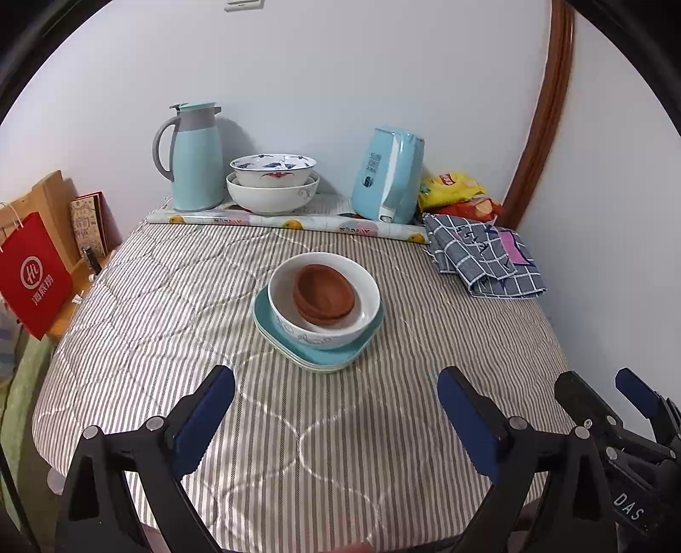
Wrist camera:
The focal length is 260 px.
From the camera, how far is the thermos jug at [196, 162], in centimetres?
43 cm
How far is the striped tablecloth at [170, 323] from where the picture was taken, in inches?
12 in
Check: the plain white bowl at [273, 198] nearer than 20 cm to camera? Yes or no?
no
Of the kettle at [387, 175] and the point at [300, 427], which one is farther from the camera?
the kettle at [387, 175]
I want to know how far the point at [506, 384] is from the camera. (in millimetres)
305 mm
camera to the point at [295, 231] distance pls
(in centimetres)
49 cm
